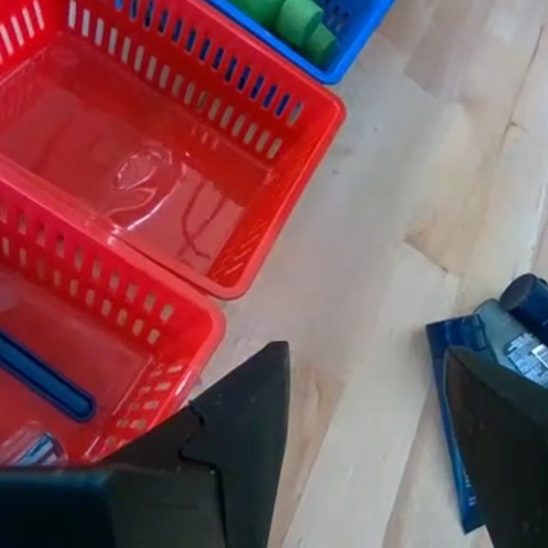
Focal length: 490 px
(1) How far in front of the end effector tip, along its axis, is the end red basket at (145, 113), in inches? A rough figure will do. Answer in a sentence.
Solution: The approach depth from the fingertips to the end red basket at (145, 113) is about 6 in.
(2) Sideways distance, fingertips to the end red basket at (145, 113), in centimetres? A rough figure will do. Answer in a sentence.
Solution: The sideways correction needed to align the end effector with the end red basket at (145, 113) is 10 cm left.
